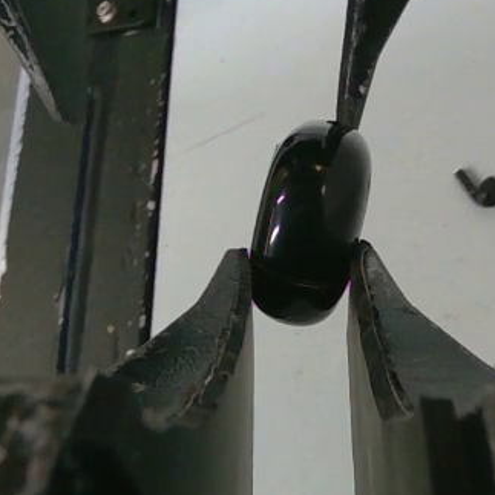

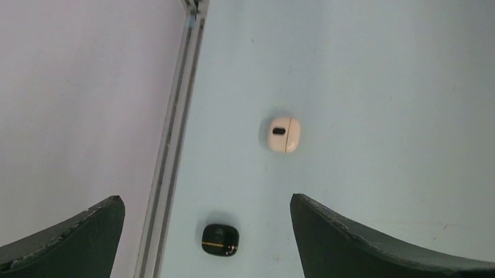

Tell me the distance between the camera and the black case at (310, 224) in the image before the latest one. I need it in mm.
133 mm
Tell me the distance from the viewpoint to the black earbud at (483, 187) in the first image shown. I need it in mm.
363 mm
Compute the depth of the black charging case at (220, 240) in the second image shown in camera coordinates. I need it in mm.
411 mm
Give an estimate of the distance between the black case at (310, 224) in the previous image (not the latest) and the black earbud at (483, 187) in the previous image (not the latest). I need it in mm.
249 mm
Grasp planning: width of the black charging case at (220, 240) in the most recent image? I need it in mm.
52 mm
